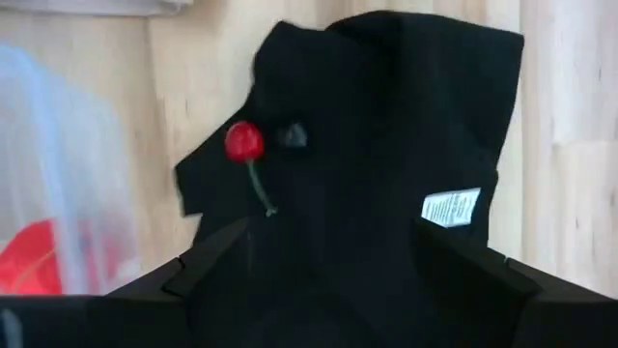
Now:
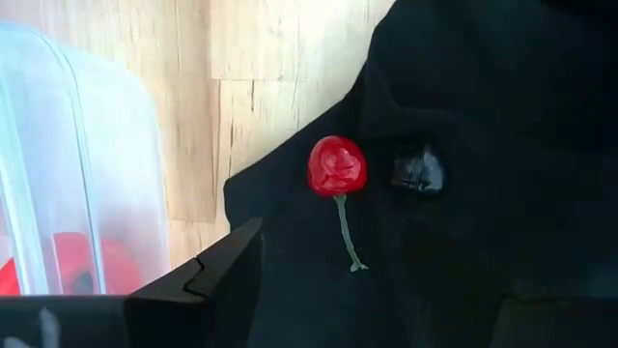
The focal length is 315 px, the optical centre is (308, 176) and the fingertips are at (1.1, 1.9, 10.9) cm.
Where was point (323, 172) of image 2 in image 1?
[236, 146]
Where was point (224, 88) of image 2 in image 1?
[167, 105]
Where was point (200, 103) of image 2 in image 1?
[151, 115]
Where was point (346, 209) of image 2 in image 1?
[254, 168]
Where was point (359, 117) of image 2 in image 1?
[255, 109]
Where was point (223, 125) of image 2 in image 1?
[168, 130]
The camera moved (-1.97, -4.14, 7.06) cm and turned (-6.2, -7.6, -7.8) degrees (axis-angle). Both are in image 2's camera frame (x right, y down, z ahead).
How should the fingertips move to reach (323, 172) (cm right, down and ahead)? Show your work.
Same point in image 1: (236, 146)
Lens distortion: small
Without the rotation = (236, 146) rotated by (6.2, 7.6, 7.8) degrees = (285, 105)
Shift in y = 105 - 172 = -67 px
Pixels from centre = 105 - 176 = -71 px
Depth = (focal length * move down - pixels from centre * move ahead) / shift = (315 * (-4.14) - (-71) * 7.06) / (-67) = (-1304.1 - (-501.26)) / (-67) = -802.84 / (-67) = 12.0 cm
Right of the camera = (x - centre x) * depth / focal length = (323 - 308) * 12.0 / 315 = 0.6 cm
Down from the camera = (y - centre y) * depth / focal length = (172 - 176) * 12.0 / 315 = -0.2 cm
Offset = (right, down, depth) - fingertips = (0.6, -0.2, 12.0) - (1.1, 1.9, 10.9) = (-0.5, -2.1, 1.1) cm
Would closing now pinch that exact spot? no
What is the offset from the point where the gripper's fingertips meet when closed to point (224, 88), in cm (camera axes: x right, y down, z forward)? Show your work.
Same point in image 1: (167, 105)
Lens distortion: small
Without the rotation = (167, 105) rotated by (6.2, 7.6, 7.8) degrees = (224, 57)
Shift in y = 57 - 88 = -31 px
Pixels from centre = 57 - 176 = -119 px
Depth = (focal length * move down - pixels from centre * move ahead) / shift = (315 * (-4.14) - (-119) * 7.06) / (-31) = (-1304.1 - (-840.14)) / (-31) = -463.96 / (-31) = 15.0 cm
Right of the camera = (x - centre x) * depth / focal length = (224 - 308) * 15.0 / 315 = -4.0 cm
Down from the camera = (y - centre y) * depth / focal length = (88 - 176) * 15.0 / 315 = -4.2 cm
Offset = (right, down, depth) - fingertips = (-4.0, -4.2, 15.0) - (1.1, 1.9, 10.9) = (-5.1, -6.1, 4.1) cm
Would closing now pinch that exact spot? no
